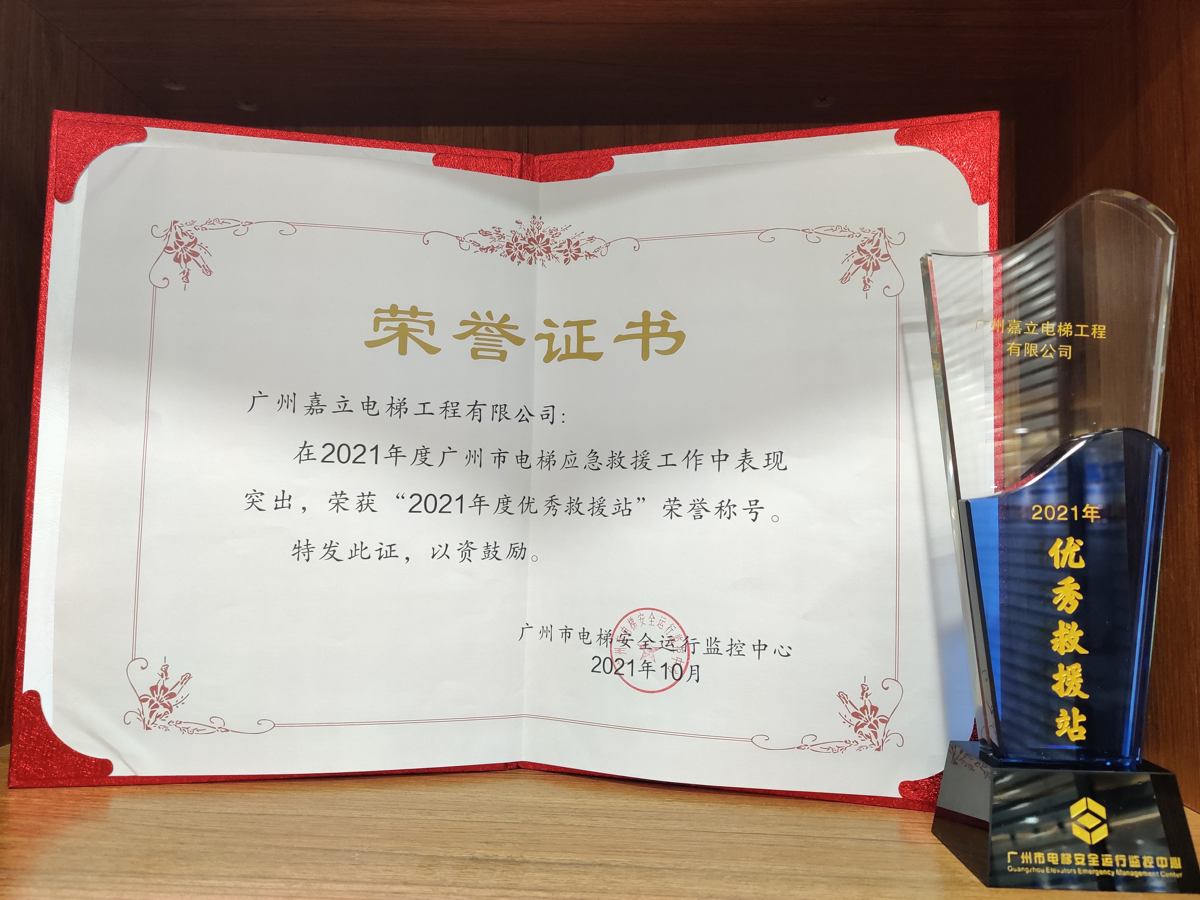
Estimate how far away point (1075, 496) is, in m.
0.331
